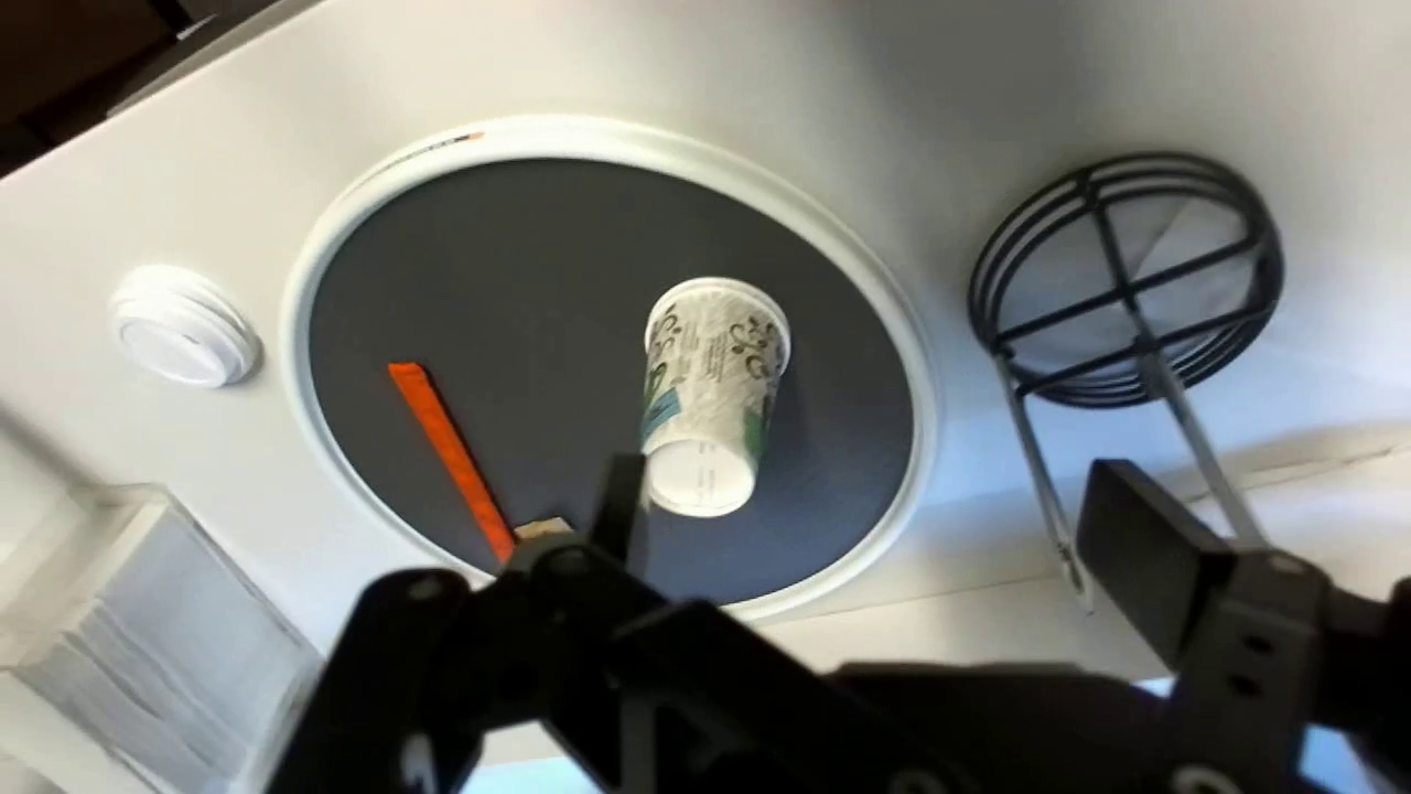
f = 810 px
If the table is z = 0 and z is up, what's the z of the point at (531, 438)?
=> Approximately 2.0 cm
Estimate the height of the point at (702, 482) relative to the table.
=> Approximately 14.2 cm
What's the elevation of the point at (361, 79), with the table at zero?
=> Approximately 0.0 cm
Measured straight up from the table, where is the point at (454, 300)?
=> Approximately 1.8 cm
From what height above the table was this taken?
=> Approximately 42.7 cm
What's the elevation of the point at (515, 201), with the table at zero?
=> Approximately 2.0 cm
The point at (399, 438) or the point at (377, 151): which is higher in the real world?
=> The point at (399, 438)
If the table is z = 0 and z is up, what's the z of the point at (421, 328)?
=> Approximately 1.8 cm
